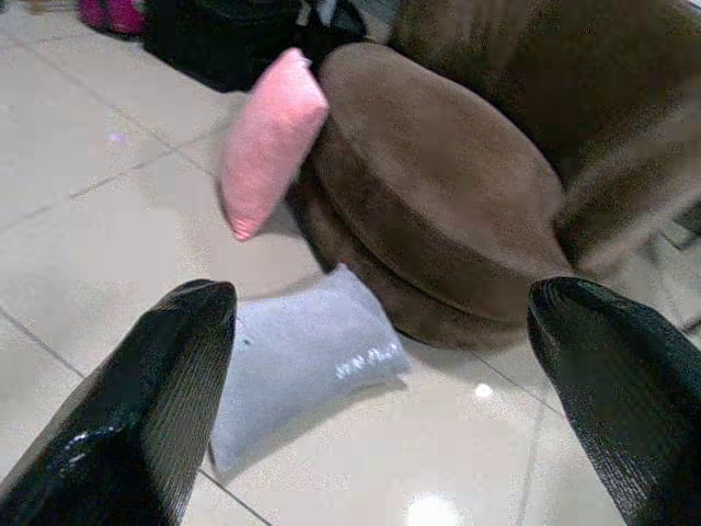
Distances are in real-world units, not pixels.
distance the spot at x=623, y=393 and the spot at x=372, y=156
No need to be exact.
Close to 78 cm.
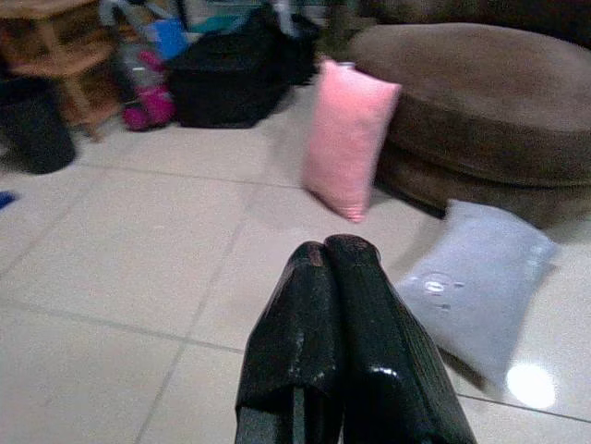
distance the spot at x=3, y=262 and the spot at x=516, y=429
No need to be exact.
Close to 127 cm.
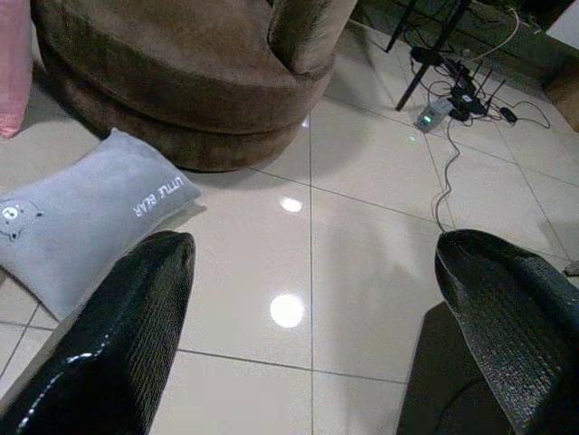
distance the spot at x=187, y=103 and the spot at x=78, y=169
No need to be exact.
Close to 26 cm.
